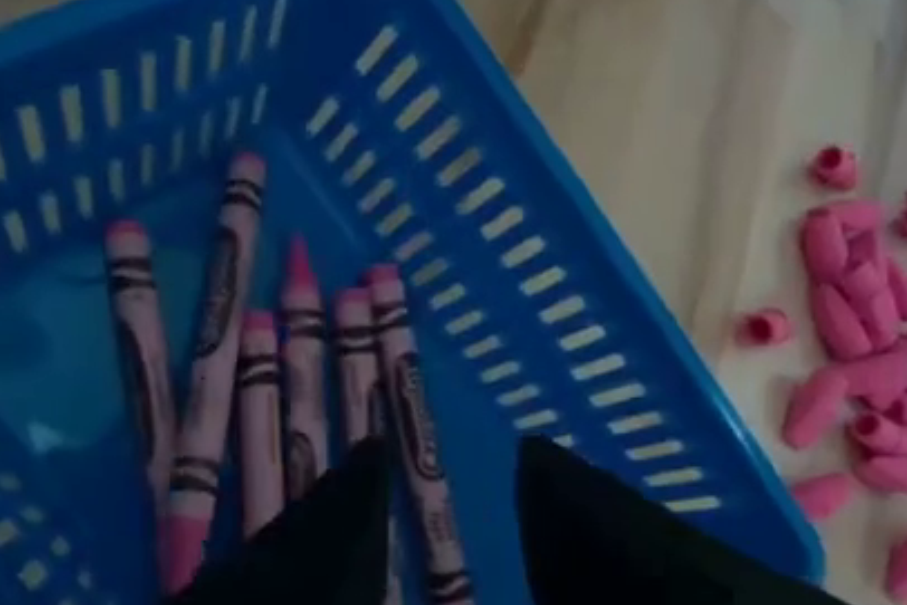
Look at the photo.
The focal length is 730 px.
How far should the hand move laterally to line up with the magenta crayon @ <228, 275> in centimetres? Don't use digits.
left by four centimetres
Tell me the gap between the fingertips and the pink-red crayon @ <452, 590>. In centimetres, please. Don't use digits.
six centimetres
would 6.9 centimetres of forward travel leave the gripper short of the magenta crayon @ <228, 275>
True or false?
false
